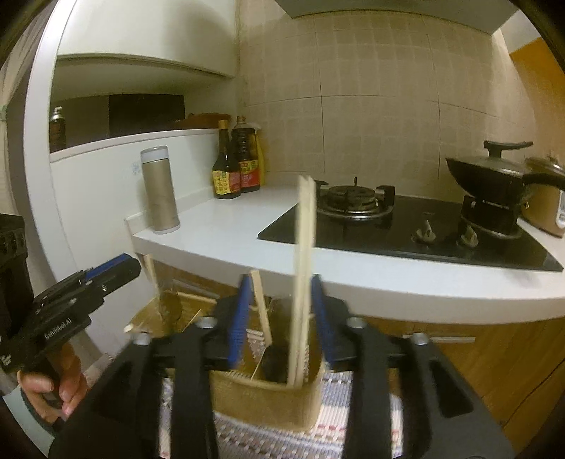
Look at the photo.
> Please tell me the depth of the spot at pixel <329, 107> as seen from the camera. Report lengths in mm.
About 689 mm from the camera.
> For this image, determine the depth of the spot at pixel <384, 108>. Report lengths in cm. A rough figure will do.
About 61 cm.
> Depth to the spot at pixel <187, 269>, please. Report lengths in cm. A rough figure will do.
39 cm.
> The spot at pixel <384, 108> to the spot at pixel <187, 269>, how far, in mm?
Close to 765 mm.
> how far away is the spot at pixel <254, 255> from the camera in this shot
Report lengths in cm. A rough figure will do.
About 35 cm.
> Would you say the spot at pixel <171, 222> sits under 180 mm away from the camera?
nope
